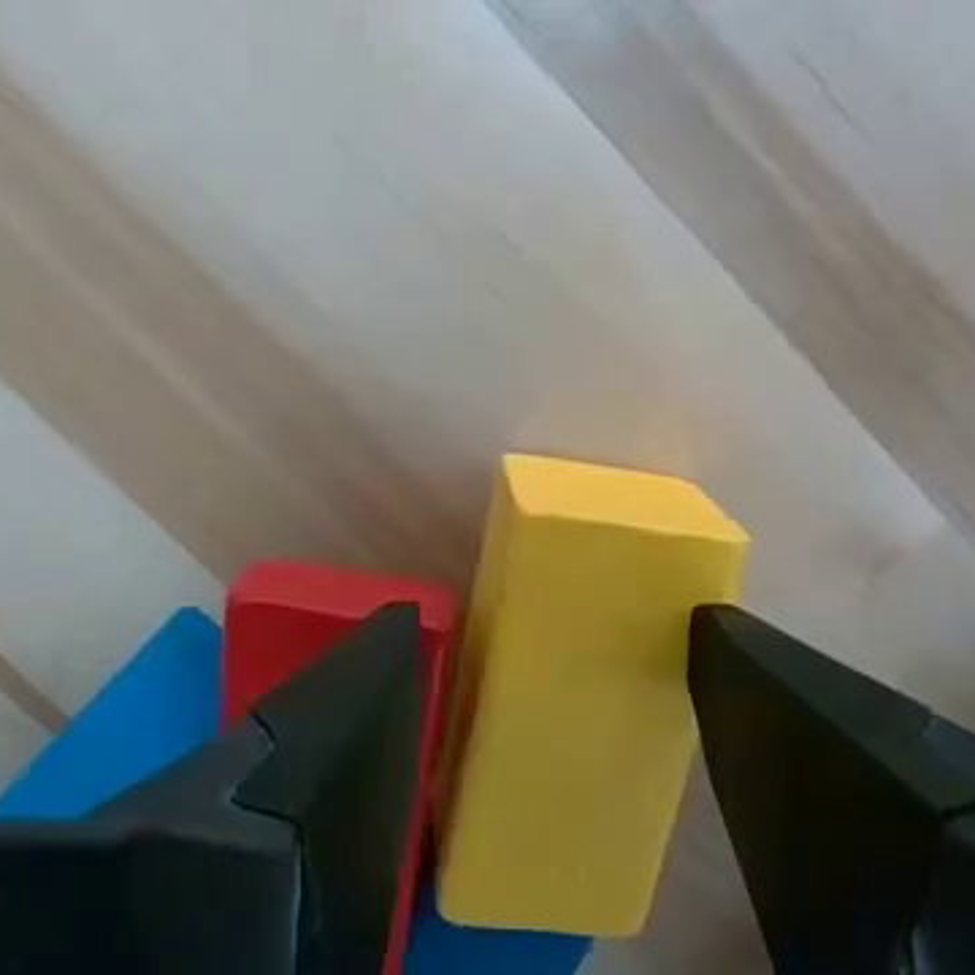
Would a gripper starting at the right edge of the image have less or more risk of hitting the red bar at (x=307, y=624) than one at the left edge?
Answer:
less
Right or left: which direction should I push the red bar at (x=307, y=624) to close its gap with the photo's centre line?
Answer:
right
